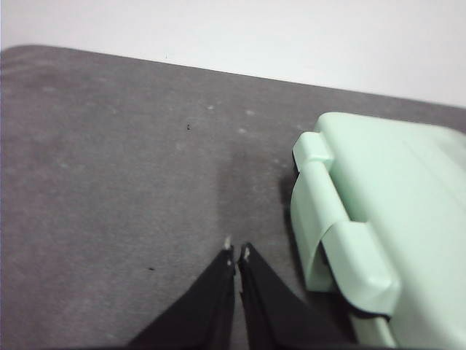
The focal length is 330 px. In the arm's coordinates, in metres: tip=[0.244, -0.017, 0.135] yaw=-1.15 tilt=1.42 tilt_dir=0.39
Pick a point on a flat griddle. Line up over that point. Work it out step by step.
Flat griddle: pixel (392, 211)
Going straight down, the gripper lands: below the picture
Gap right in the picture ≈ 0.103 m
Gap up in the picture ≈ 0.080 m
Picture right, in the arm's axes = (cos(yaw), sin(yaw)) = (cos(-1.15), sin(-1.15)) = (0.408, -0.913)
Picture up, in the arm's axes = (-sin(yaw), cos(yaw)) = (0.913, 0.408)
Move = gap right * picture right + gap up * picture up = 0.103 * (0.408, -0.913) + 0.080 * (0.913, 0.408) = (0.115, -0.061) m
Goal = tip + move = (0.244, -0.017) + (0.115, -0.061) = (0.359, -0.078) m
Length of the move = sqrt(0.115^2 + (-0.061)^2) = 0.130 m
Lined up before moving (within 0.02 m)? 0.130 >= 0.02, so no
